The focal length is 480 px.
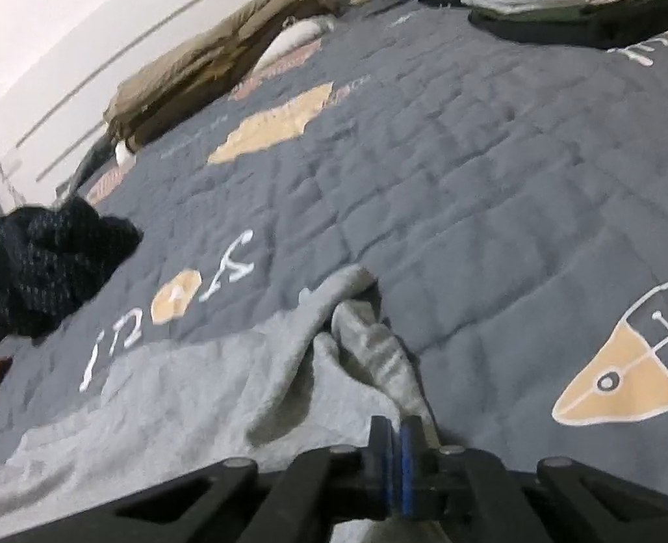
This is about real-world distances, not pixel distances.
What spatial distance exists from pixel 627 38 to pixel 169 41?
144.3 centimetres

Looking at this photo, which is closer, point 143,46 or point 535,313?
point 535,313

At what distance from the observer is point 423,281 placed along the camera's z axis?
10.07 inches

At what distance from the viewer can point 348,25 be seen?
1157 millimetres

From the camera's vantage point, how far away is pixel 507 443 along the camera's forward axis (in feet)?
0.529

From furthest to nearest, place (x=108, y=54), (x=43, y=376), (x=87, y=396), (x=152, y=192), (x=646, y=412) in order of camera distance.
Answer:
(x=108, y=54) > (x=152, y=192) > (x=43, y=376) > (x=87, y=396) > (x=646, y=412)

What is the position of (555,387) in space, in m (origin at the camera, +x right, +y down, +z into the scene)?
(0.084, 0.043, 0.167)

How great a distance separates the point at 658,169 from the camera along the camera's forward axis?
0.219m

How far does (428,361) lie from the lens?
0.213 m

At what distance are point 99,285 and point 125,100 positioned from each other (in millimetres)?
875

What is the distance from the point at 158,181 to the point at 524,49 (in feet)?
2.091

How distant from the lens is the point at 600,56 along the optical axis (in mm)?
351

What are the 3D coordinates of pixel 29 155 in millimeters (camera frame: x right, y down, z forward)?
(-1172, -458, 1548)

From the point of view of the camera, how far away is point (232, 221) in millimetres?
465

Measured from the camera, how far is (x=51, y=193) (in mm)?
1622

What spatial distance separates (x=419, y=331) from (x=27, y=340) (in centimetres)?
59.8

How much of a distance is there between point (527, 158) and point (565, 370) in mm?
168

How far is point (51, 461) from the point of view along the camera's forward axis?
0.864ft

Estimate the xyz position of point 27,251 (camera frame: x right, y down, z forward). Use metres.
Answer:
(-0.394, -0.034, 0.529)

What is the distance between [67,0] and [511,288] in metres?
1.788

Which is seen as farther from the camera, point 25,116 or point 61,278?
point 25,116

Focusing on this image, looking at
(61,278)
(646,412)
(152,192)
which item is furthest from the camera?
(152,192)

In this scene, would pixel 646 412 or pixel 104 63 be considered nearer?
pixel 646 412
